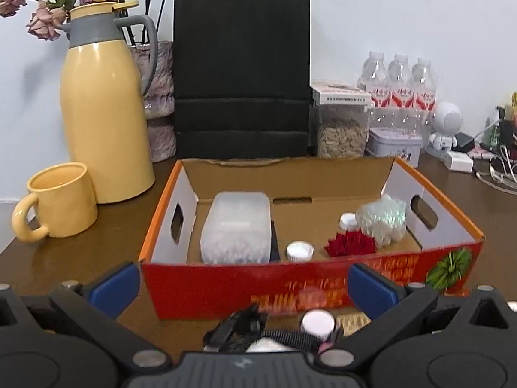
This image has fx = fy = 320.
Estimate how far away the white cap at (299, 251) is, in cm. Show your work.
Physical size ~ 3.3 cm
Edge pixels: (285, 251), (313, 251)
Apparent size = 313 - 285 = 28 px
Depth = focal length * physical size / apparent size = 320 * 3.3 / 28 = 37.7 cm
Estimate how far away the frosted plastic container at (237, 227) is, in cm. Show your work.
Physical size ~ 6.5 cm
Edge pixels: (202, 228), (270, 228)
Apparent size = 270 - 202 = 68 px
Depth = focal length * physical size / apparent size = 320 * 6.5 / 68 = 30.6 cm
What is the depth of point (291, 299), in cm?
26.4
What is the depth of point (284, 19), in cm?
50.8
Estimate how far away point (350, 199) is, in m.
0.478
